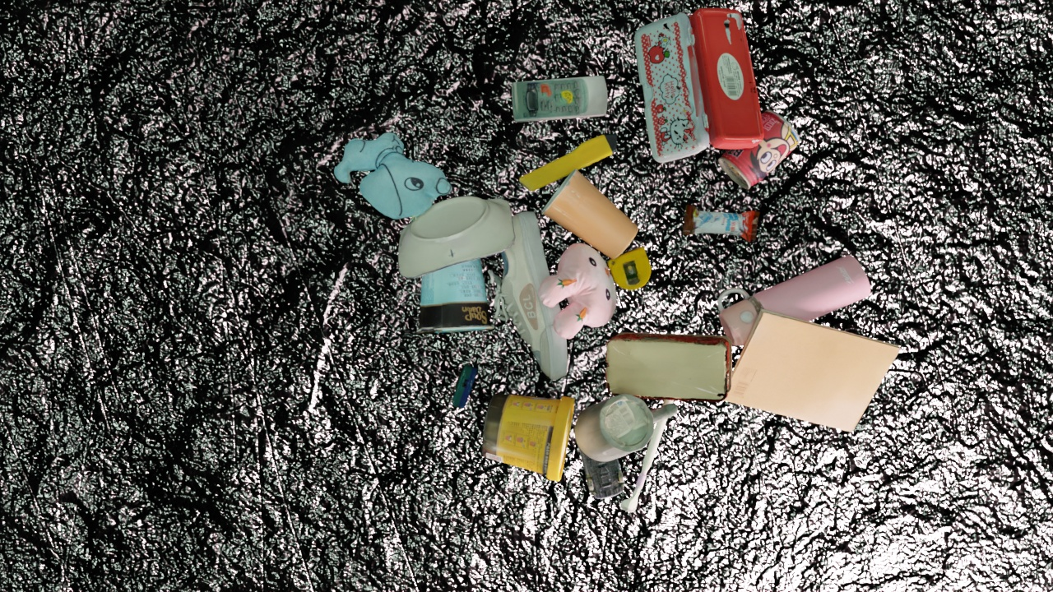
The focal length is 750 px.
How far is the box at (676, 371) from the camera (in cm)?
104.9
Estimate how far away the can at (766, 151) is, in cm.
104.6
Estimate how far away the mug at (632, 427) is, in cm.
105.2
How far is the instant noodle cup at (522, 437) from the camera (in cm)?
107.2
